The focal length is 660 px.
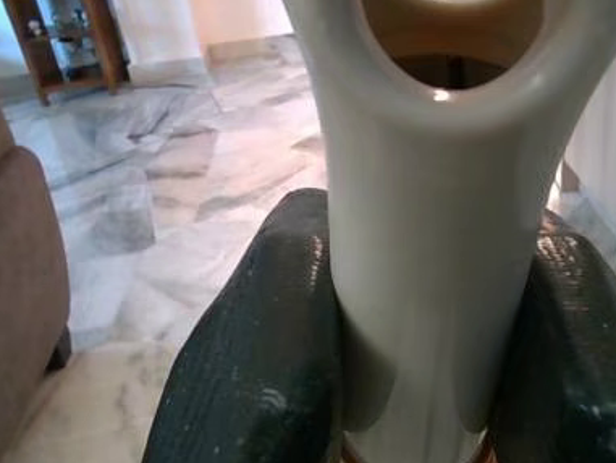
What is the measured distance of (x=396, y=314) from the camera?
0.214 feet

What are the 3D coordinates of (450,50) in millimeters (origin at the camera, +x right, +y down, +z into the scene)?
(15, -19, 67)

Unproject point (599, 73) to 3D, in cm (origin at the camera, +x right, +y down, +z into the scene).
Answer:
(3.2, -1.7, 6.8)

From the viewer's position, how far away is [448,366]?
0.232 feet

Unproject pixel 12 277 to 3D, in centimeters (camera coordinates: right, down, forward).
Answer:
(-43.5, 6.5, 102.2)

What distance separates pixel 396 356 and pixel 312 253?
1.4cm

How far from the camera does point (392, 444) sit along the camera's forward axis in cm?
8.0

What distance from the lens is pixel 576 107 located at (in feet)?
0.213

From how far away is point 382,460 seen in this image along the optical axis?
0.082m

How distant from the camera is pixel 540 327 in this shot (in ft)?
0.230

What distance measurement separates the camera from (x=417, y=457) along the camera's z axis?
8.3 centimetres

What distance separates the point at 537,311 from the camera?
7.1 centimetres

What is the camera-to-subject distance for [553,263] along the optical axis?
74mm
